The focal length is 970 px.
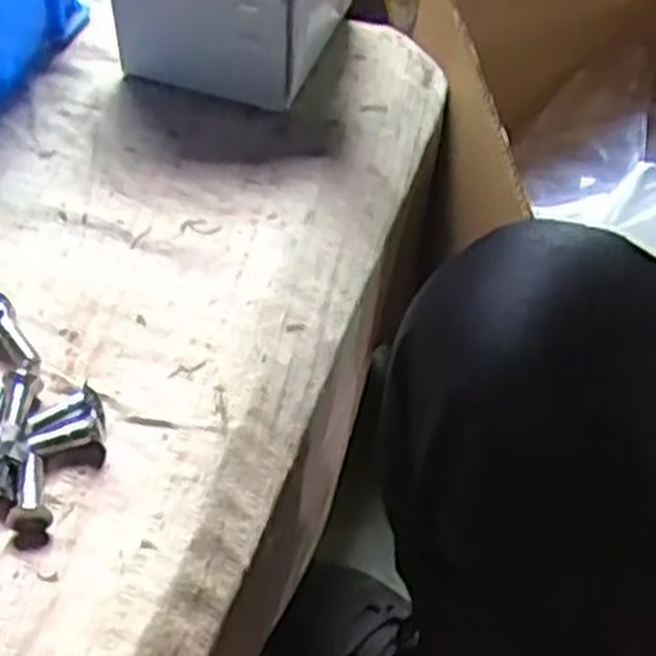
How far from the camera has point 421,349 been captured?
0.374 m

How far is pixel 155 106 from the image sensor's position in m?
0.641

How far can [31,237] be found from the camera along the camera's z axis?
0.550 m

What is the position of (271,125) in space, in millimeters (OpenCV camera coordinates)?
(-36, -128, 622)

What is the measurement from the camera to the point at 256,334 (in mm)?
507

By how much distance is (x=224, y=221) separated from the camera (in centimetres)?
56.8

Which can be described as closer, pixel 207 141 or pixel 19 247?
pixel 19 247

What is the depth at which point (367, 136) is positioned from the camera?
64.3cm

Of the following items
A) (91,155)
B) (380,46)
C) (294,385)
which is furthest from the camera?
(380,46)

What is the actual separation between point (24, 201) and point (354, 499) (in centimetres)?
35.2

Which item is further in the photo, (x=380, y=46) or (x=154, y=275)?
(x=380, y=46)

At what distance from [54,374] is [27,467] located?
6.4cm

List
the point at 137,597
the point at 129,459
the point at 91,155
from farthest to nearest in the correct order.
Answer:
the point at 91,155
the point at 129,459
the point at 137,597

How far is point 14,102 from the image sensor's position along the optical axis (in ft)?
2.037

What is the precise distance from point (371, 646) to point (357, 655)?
1.1cm

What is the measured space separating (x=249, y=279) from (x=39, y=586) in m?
0.205

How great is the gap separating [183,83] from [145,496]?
0.317m

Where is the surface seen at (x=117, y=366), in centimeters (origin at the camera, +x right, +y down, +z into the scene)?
(-10.7, 1.9, 48.9)

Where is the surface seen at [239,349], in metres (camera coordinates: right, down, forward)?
(-0.045, 0.011, 0.498)

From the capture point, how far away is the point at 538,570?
0.386m

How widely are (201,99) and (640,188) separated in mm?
329

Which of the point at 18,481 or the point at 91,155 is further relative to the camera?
the point at 91,155

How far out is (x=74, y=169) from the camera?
0.596 m
